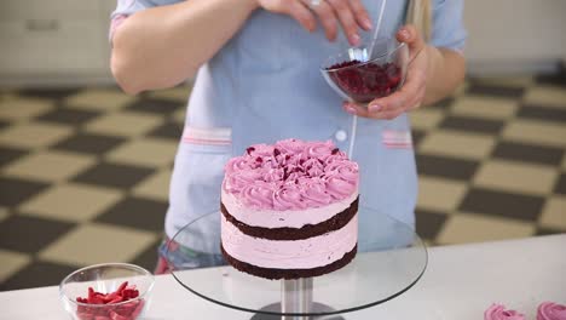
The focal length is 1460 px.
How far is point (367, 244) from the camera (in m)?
2.068
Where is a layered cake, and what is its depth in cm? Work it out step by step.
Position in the image: (289, 210)
Opposite edges: (223, 253), (357, 165)
Size in pixels = √((357 − 223)² + (253 − 165)²) = 160 px
Real size ≈ 18.8 cm
Depth = focal length × real size ÷ size in pixels = 1460 × 18.8 ÷ 160 = 171.6 cm
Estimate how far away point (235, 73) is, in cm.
205.5
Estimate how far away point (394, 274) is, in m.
1.802
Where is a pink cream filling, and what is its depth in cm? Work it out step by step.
Position in the image: (289, 247)
Opposite edges: (224, 249), (354, 245)
Size in pixels = √((354 − 224)² + (249 − 245)²) = 130 px
Real size ≈ 15.3 cm
Depth = focal length × real size ÷ size in pixels = 1460 × 15.3 ÷ 130 = 171.8 cm
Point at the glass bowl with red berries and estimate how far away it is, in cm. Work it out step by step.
Position in the image: (368, 69)
Opposite edges: (327, 81), (408, 58)
Size in pixels = √((408 − 327)² + (81 − 58)²) = 84 px
Real size ≈ 11.2 cm
Depth = focal length × real size ÷ size in pixels = 1460 × 11.2 ÷ 84 = 194.7 cm
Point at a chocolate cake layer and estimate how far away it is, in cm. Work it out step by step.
Position in the image: (295, 232)
Opposite edges: (230, 222), (354, 215)
Size in pixels = √((354 − 230)² + (222 − 215)²) = 124 px
Real size ≈ 14.6 cm
Depth = focal length × real size ÷ size in pixels = 1460 × 14.6 ÷ 124 = 171.9 cm
